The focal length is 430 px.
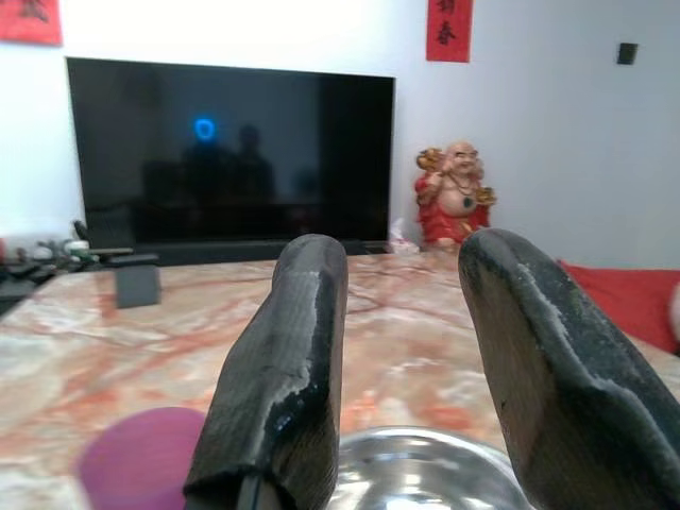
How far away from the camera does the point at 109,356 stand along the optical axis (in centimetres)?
51.7

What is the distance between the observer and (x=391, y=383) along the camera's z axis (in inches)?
18.43

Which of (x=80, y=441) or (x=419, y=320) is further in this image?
(x=419, y=320)

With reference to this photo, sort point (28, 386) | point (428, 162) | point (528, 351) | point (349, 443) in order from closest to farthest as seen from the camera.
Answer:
1. point (528, 351)
2. point (349, 443)
3. point (28, 386)
4. point (428, 162)

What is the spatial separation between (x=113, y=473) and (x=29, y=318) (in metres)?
0.528

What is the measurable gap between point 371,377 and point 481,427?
0.422 ft

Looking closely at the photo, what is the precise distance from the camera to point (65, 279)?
0.825 metres

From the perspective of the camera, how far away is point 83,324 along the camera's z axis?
0.612 m

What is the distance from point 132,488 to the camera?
22.9 centimetres

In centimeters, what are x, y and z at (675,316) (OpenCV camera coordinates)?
(70.2, 13.1, 89.8)

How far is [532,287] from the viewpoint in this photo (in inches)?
2.76

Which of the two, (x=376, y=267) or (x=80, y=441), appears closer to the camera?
(x=80, y=441)

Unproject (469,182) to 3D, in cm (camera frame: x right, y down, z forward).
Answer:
(47.5, -26.2, 158.4)

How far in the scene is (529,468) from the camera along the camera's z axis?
0.072 m

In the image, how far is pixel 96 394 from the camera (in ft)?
1.444

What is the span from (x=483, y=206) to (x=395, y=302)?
104.3 cm

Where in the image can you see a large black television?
(228, 150)

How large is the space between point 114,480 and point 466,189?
1508mm
